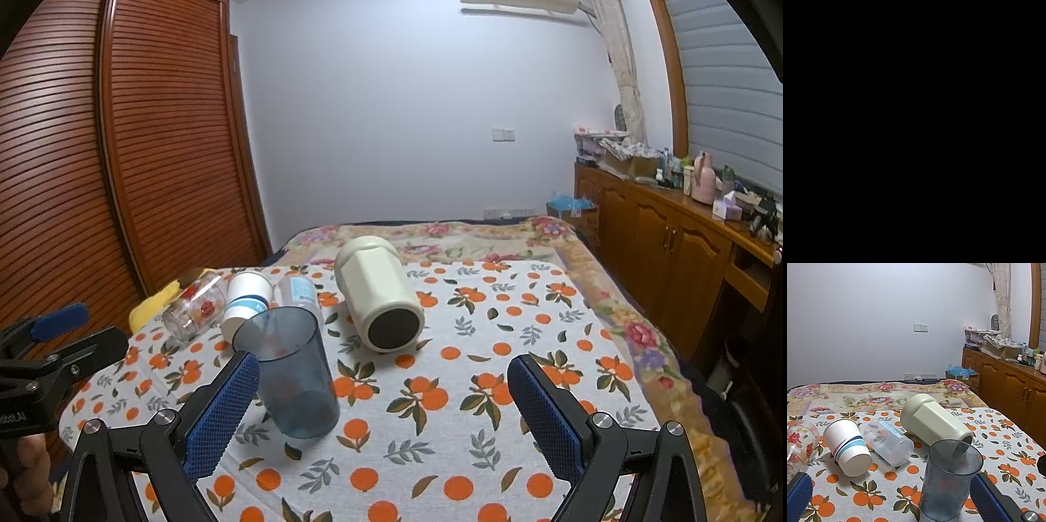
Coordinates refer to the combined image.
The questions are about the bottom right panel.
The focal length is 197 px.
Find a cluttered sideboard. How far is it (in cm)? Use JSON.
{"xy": [1037, 395], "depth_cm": 124.6}
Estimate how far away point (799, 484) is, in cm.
9.3
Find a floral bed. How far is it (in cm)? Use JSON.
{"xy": [880, 395], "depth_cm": 134.9}
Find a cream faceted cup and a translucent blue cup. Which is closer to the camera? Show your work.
Cream faceted cup: at (935, 424), depth ≈ 34.9 cm
Translucent blue cup: at (949, 480), depth ≈ 19.8 cm
Depths: 19.8 < 34.9
Closer: translucent blue cup
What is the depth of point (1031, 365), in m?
1.582
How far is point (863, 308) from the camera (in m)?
1.913
